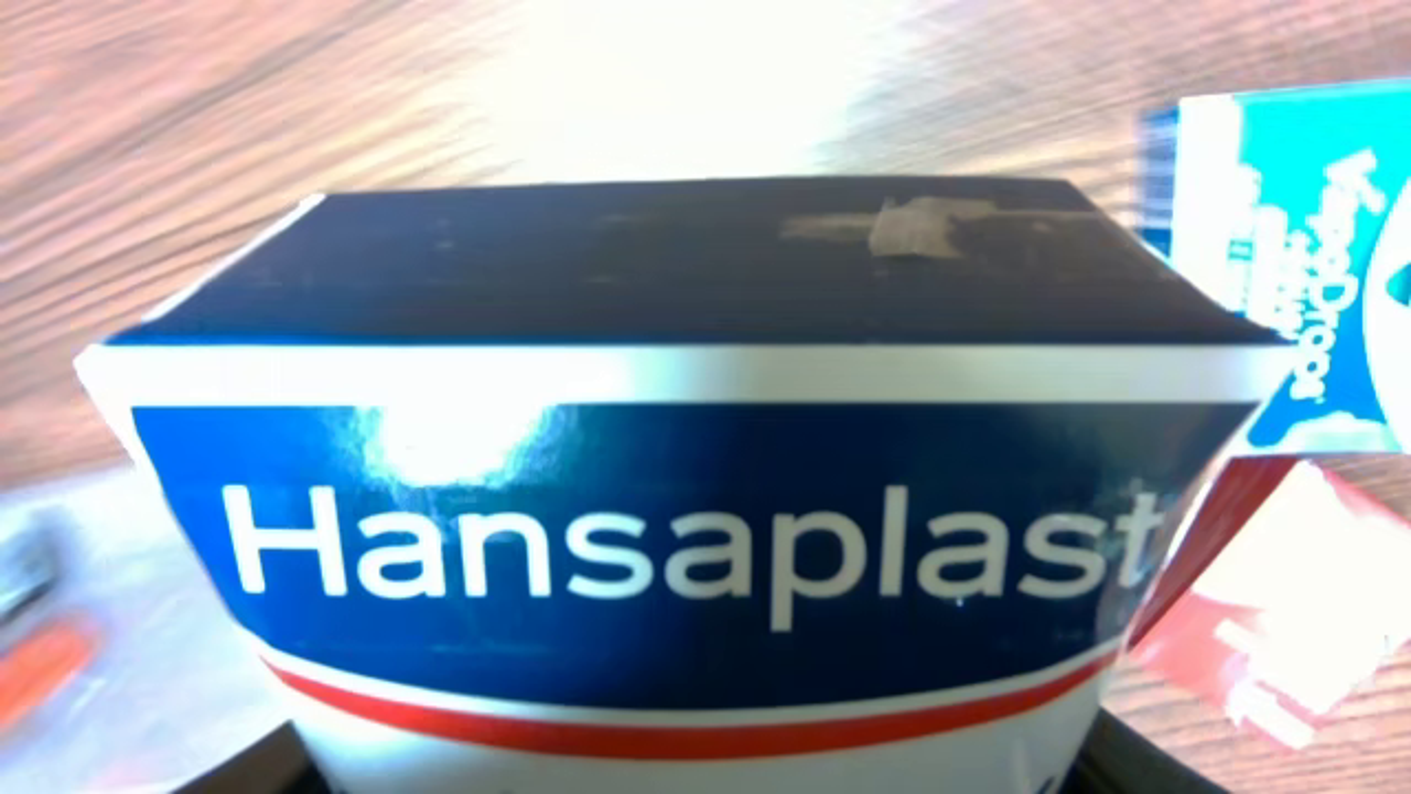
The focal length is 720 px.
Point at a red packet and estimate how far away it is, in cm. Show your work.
Location: (1282, 629)
Endpoints: (1221, 707), (1357, 490)
Size in the image = sqrt((1357 - 1221)^2 + (707 - 490)^2) = 256 px
True size ≈ 8.7 cm
Distance = focal length * true size / size in the image = 720 * 8.7 / 256 = 24.5 cm
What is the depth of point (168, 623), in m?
0.321
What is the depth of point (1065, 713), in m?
0.056
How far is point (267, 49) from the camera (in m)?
0.250
